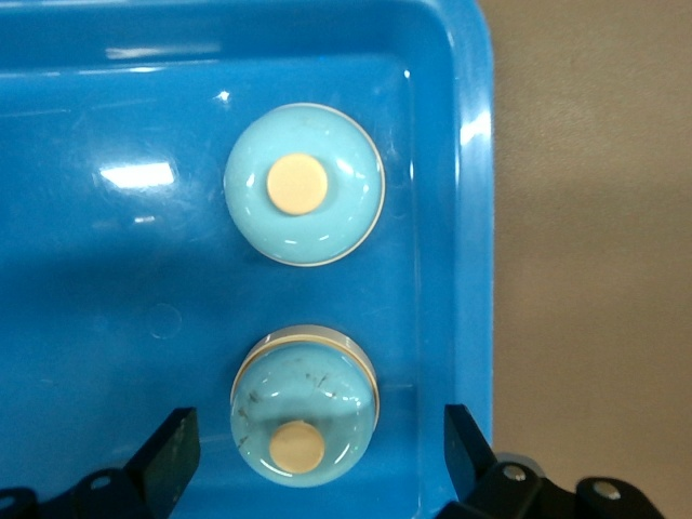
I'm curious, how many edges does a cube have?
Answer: 12 edges
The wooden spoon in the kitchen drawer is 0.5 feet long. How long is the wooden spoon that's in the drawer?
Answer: 0.5 feet
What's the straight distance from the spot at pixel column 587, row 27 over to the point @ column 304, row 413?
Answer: 19.3 centimetres
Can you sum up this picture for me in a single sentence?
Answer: Two round, light teal objects with cream-coloured knobs sit in a shiny blue tray, with black gripper fingers reaching in from the bottom.
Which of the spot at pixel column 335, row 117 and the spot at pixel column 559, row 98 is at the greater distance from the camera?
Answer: the spot at pixel column 559, row 98
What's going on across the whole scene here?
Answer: A glossy blue tray rests on a plain brown surface and holds two rounded pale teal pieces, each with a cream knob. Two black gripper fingers come in at the bottom, on either side of the lower piece. Bright reflections of light show on the tray and on the teal pieces.
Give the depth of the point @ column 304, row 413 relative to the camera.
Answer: 15.2 centimetres
